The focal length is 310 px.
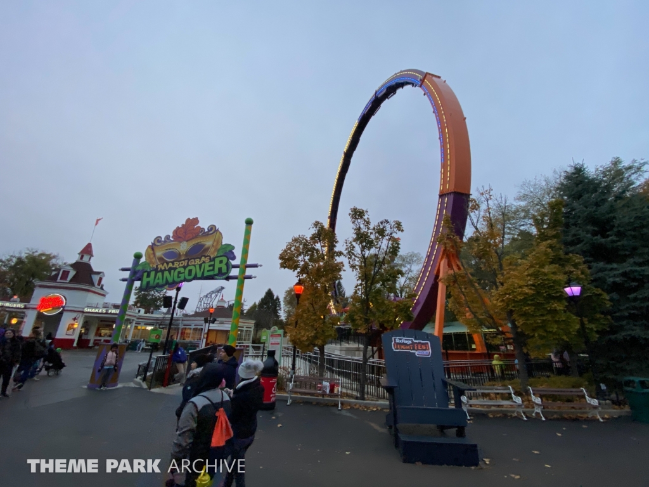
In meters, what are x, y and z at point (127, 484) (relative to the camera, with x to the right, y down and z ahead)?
(-2.33, 2.86, 3.72)

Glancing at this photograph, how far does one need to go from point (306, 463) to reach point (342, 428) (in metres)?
2.00

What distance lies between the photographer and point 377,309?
30.9 ft

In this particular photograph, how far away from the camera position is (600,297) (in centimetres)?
960

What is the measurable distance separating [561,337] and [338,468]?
751 cm

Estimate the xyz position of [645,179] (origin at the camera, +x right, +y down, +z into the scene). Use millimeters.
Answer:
(19201, -3810, 18766)

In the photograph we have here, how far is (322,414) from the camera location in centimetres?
738

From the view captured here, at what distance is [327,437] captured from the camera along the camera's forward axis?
568 centimetres

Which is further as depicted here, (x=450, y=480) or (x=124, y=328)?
(x=124, y=328)

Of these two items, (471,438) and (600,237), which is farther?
(600,237)

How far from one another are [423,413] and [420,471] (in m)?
0.81

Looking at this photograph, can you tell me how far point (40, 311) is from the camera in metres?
25.0

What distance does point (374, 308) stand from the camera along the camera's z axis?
947cm

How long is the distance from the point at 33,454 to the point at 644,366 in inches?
564

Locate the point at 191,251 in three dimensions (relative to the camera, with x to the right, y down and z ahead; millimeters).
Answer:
(-6441, 384, 15219)

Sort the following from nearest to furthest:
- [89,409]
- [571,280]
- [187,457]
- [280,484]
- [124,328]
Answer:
[187,457] < [280,484] < [89,409] < [571,280] < [124,328]

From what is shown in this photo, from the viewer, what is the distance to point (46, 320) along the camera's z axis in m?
28.2

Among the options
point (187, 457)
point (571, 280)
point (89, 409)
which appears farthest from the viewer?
point (571, 280)

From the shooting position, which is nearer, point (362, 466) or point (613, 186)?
point (362, 466)

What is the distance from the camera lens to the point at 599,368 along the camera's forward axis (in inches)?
389

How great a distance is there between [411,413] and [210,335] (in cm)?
2867

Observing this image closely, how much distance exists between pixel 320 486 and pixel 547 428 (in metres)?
5.47

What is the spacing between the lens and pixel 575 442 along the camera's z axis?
5.62m
